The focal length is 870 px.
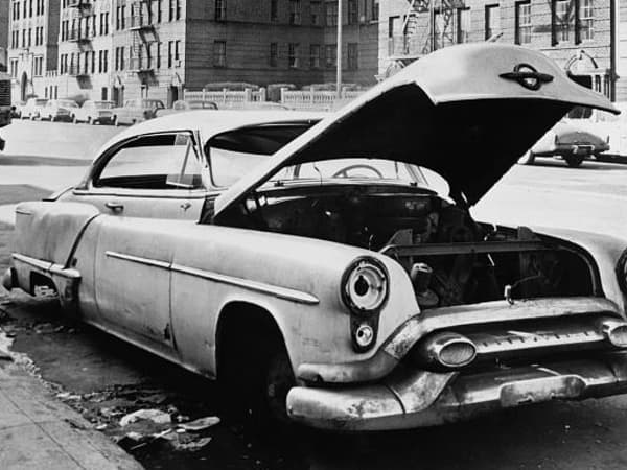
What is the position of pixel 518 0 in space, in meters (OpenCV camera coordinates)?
(9.48, -10.83, 40.01)

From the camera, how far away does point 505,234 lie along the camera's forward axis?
4969 millimetres

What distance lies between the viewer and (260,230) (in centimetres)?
466

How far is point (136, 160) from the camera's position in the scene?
692 centimetres

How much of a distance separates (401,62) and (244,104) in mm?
13935

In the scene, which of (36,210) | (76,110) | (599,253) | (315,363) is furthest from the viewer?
(76,110)

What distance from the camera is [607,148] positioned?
23069 mm

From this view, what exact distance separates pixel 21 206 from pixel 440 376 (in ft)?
14.5

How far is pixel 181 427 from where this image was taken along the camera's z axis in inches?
176

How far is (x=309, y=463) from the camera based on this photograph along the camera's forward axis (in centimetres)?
393

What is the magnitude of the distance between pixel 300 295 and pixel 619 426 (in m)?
1.89

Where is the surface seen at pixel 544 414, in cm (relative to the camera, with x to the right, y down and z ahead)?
(123, 95, 460)

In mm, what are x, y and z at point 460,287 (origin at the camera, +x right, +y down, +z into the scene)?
(749, 269, 4434)

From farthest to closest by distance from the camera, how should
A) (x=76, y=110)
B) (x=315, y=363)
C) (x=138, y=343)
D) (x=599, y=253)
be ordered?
1. (x=76, y=110)
2. (x=138, y=343)
3. (x=599, y=253)
4. (x=315, y=363)

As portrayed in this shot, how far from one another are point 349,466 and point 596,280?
153 cm

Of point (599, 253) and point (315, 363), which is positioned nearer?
point (315, 363)

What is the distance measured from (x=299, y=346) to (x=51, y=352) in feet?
9.59

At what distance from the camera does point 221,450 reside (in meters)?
4.13

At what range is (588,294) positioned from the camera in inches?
170

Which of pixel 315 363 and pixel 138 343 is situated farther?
pixel 138 343

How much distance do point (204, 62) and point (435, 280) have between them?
61.7 m

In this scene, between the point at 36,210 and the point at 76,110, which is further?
the point at 76,110

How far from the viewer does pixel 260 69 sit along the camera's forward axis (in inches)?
2615
